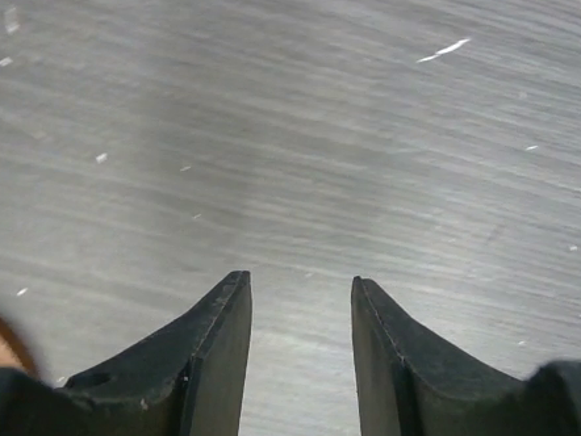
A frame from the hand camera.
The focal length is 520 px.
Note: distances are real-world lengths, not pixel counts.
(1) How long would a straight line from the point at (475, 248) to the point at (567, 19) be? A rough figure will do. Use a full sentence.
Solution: A straight line from the point at (475, 248) to the point at (567, 19) would be 11 cm long.
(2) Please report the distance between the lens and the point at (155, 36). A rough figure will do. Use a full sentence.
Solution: From the viewpoint of this photo, the point at (155, 36) is 22 cm away.
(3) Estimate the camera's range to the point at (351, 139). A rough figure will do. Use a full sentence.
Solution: The point at (351, 139) appears at a camera distance of 23 cm.
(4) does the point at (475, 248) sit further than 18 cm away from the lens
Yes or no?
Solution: Yes
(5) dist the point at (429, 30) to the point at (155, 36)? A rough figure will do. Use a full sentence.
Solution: Taking depth into account, the point at (429, 30) and the point at (155, 36) are 12 cm apart.
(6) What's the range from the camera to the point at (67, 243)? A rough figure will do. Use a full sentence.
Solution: From where the picture was taken, the point at (67, 243) is about 24 cm away.
